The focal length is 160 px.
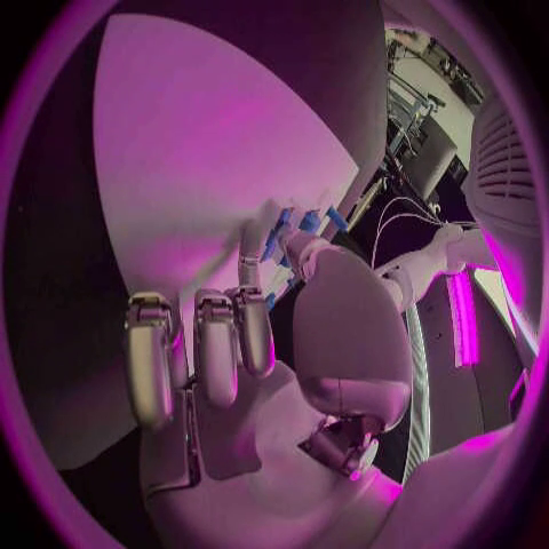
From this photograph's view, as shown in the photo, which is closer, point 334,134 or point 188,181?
point 188,181

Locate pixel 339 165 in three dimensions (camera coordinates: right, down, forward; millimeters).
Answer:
(93, -118, 177)

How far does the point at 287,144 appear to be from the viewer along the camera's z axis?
93 mm

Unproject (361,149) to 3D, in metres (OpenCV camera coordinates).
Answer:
(0.161, -0.177, 0.210)

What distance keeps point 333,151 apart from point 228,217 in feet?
0.440

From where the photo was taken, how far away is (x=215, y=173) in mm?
70

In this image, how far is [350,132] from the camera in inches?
5.57

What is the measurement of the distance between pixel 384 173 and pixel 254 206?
0.950 meters

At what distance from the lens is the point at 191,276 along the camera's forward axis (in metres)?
0.103

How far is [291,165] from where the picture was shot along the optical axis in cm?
10.9

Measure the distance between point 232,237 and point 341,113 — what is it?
13.9 centimetres

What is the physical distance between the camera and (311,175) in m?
0.142

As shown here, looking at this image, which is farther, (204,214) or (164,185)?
(204,214)

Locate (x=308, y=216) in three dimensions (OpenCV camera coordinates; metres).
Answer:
(0.037, -0.045, 0.146)

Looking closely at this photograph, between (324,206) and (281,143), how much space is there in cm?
16.0

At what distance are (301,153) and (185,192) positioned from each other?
9.2 centimetres

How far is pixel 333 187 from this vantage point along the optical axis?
0.210 meters

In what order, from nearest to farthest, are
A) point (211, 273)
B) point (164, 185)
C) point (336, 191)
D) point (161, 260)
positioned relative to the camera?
point (164, 185)
point (161, 260)
point (211, 273)
point (336, 191)

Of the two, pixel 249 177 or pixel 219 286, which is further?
pixel 219 286

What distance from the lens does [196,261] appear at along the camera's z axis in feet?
0.324

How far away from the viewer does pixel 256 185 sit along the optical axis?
0.322 feet

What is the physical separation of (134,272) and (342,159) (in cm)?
23.7

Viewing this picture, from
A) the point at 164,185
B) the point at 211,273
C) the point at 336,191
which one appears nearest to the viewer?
the point at 164,185
